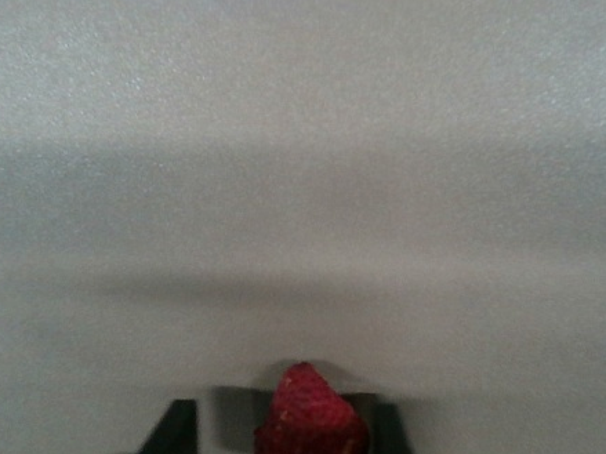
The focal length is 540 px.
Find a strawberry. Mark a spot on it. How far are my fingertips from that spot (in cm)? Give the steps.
Where the fingertips would meet: at (284, 449), depth ≈ 16.4 cm
Strawberry: at (311, 442), depth ≈ 13.6 cm
Ahead = object depth - fingertip depth = 13.6 - 16.4 = -2.8 cm
Right of the fingertips ≈ 0.9 cm
Down from the fingertips ≈ -1.3 cm
Total distance = √(ahead² + right² + down²) = √((-2.8)² + 0.9² + (-1.3)²) = 3.2 cm
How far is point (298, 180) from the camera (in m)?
0.145
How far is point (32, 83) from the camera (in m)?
0.147
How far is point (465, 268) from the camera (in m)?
0.146
